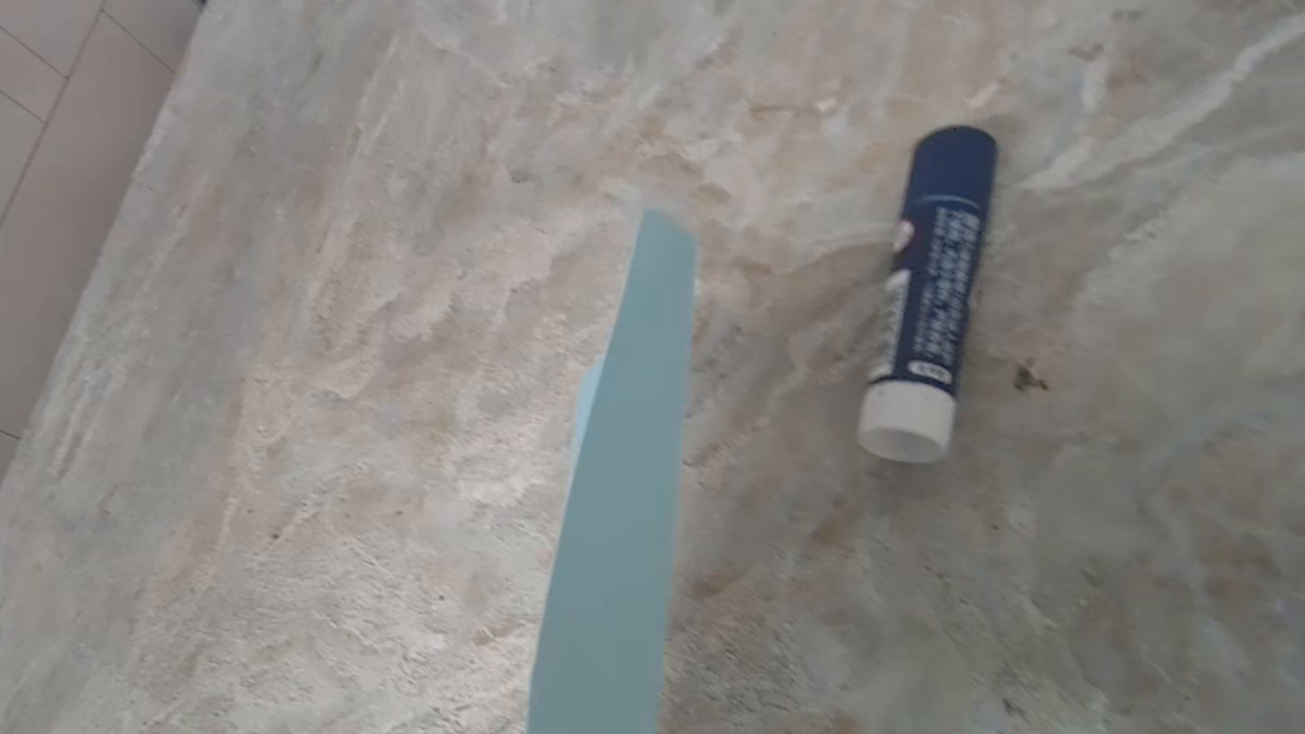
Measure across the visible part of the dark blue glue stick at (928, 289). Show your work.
True size: about 10.0 cm
Opposite edges: (899, 460), (958, 125)
Apparent size = sqrt((958 - 899)^2 + (460 - 125)^2) = 340 px
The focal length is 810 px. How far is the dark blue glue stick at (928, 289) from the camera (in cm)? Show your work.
Distance = focal length * true size / apparent size = 810 * 10.0 / 340 = 23.8 cm
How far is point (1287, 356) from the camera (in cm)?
21.3
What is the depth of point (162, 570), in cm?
43.5
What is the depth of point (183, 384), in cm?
48.0
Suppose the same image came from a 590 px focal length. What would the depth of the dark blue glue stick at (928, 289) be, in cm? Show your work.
Distance = focal length * true size / apparent size = 590 * 10.0 / 340 = 17.4 cm
